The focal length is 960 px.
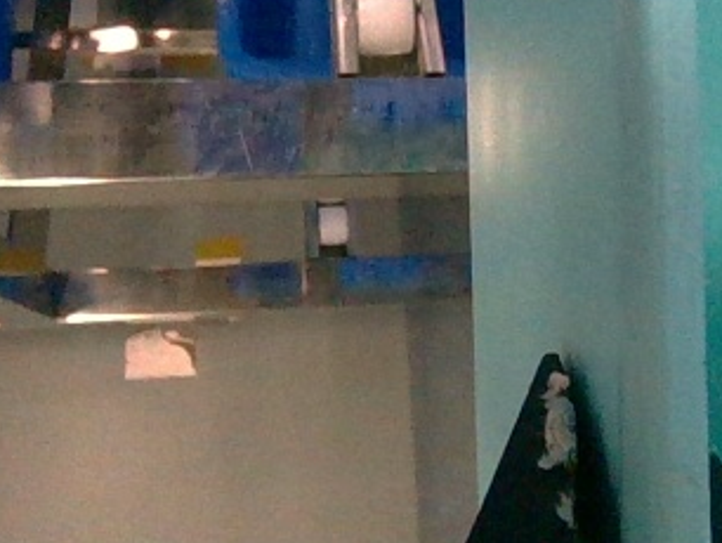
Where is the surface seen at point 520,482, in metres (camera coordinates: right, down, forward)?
(0.013, 0.017, 0.077)

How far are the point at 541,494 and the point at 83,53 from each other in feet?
2.737

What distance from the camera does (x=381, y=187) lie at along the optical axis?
342mm

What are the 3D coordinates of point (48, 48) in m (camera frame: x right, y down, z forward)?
(-0.248, -0.180, 0.796)

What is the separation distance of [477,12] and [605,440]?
90 millimetres

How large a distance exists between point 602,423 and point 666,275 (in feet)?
0.068

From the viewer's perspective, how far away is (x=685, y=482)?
0.221 feet

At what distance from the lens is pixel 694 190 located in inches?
2.38

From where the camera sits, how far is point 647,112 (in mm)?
60

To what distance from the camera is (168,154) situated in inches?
12.95

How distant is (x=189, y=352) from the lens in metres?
0.953

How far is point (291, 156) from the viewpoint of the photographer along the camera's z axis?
330 millimetres

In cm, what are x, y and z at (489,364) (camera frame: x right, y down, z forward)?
(1.9, 1.4, 14.5)

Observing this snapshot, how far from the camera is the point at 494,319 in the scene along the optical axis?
14.0cm

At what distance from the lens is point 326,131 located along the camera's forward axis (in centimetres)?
33.4
